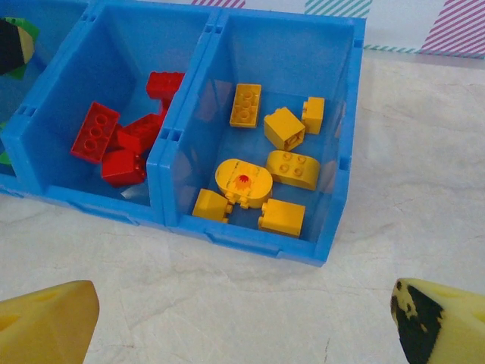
distance camera to the yellow brick at (283, 129): 0.345 m
distance camera to the blue tray at (301, 56): 0.341 m
the yellow brick at (283, 129) width (real): 0.051 m
distance from the blue tray at (301, 56) to the yellow brick at (283, 129): 0.086 m
